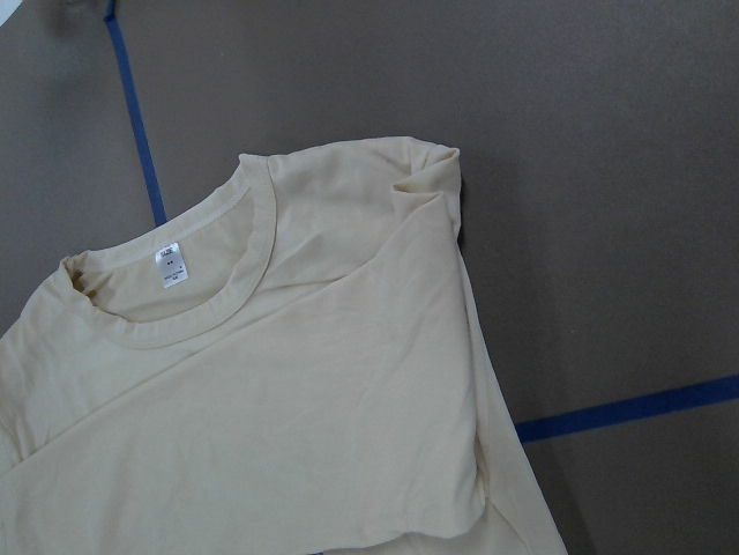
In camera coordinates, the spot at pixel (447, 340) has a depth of 25.8 cm.
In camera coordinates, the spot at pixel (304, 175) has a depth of 31.2 cm.
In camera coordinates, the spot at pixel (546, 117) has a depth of 26.3 cm.
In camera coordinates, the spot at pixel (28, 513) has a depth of 40.4 cm.
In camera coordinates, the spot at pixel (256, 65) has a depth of 33.4 cm.
